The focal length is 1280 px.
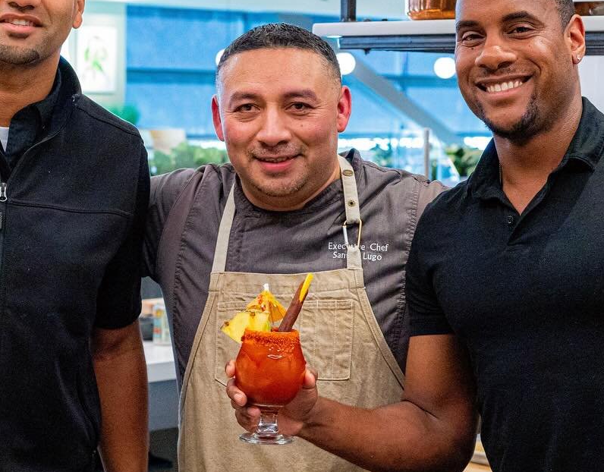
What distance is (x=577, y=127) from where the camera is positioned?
202 cm

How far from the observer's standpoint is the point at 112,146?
7.59 feet

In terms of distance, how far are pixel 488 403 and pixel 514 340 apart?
4.6 inches

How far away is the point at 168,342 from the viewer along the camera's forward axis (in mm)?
4499

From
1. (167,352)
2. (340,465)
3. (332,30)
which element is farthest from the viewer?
(167,352)

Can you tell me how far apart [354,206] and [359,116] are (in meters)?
18.5

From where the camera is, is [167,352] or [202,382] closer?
[202,382]

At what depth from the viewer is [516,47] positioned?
199 cm

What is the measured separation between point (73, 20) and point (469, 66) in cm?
71

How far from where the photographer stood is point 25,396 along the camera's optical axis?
213 centimetres

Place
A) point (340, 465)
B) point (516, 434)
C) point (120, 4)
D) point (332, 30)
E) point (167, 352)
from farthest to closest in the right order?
point (120, 4) → point (167, 352) → point (332, 30) → point (340, 465) → point (516, 434)

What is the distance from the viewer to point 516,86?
1.99m

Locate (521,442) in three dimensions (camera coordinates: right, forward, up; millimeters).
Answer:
(328, 1916, -308)

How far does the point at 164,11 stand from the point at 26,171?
1687 centimetres

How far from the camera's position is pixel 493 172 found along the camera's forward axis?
2.07 metres

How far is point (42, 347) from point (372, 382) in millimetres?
585

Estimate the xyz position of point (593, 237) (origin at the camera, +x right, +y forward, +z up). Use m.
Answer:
(0.43, 1.90, 0.00)

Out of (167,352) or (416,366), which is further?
(167,352)

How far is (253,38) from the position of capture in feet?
7.57

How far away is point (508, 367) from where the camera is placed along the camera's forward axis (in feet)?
6.32

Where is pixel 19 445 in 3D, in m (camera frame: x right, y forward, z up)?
(-0.47, 2.13, -0.35)

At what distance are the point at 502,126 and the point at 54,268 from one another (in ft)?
2.56

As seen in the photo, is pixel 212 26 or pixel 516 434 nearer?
pixel 516 434
